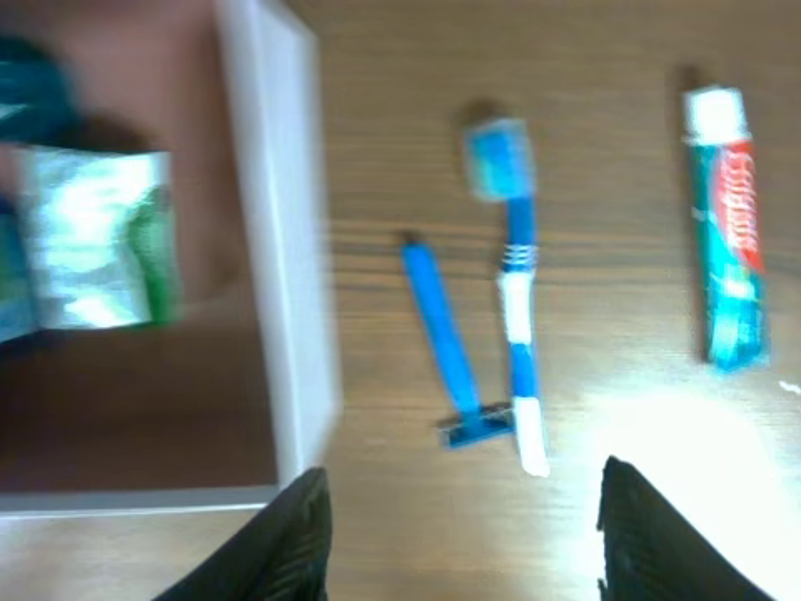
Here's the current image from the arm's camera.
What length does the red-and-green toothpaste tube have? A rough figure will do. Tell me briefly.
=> Maybe 0.14 m.
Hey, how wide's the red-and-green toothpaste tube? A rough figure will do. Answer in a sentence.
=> It measures about 0.03 m.
